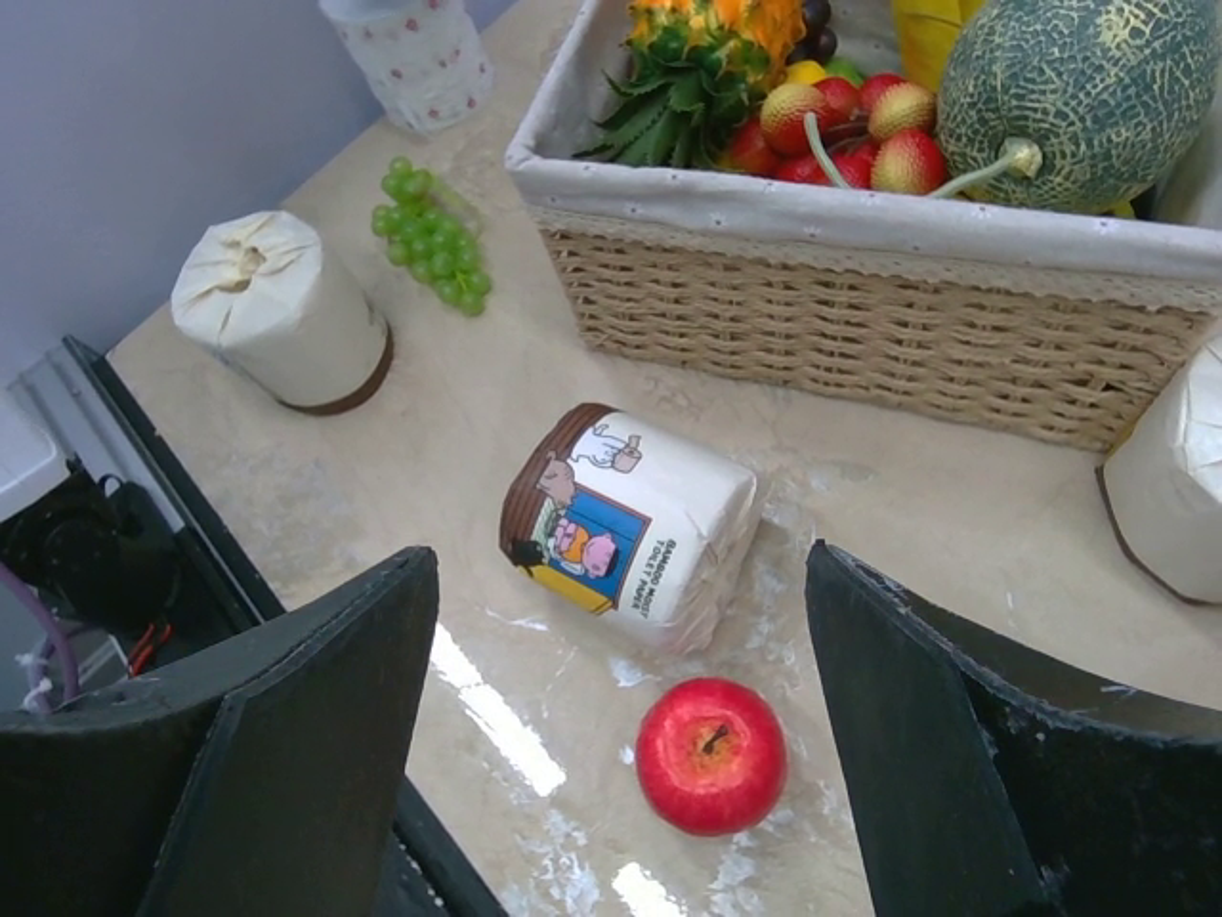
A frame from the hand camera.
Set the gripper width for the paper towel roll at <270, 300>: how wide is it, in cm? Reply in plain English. The real-world width of the paper towel roll at <270, 300> is close to 10.4 cm.
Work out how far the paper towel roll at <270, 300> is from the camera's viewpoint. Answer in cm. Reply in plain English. In camera coordinates, the paper towel roll at <270, 300> has a depth of 49.0 cm.
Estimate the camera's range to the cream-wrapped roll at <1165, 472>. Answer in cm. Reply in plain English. Looking through the camera, the cream-wrapped roll at <1165, 472> is about 34.8 cm away.
